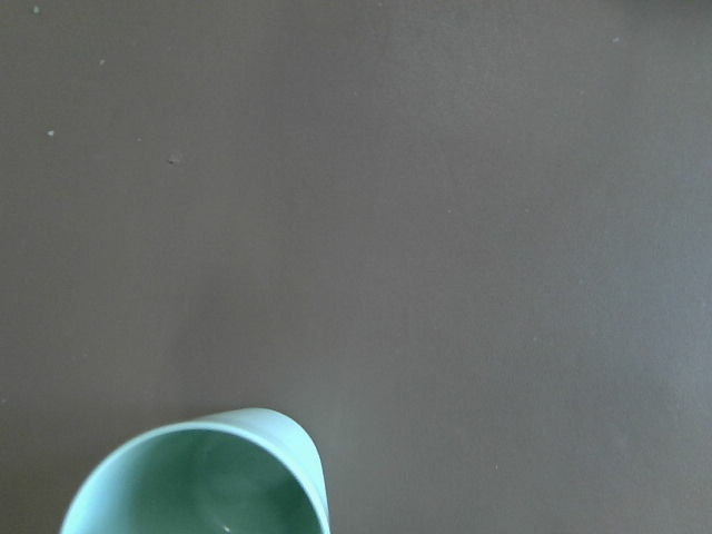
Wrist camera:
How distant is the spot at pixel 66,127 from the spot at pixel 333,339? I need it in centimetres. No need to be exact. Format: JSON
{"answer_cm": 16}

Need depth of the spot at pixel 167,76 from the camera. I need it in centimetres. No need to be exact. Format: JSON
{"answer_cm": 24}

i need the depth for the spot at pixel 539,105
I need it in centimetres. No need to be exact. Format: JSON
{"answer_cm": 24}

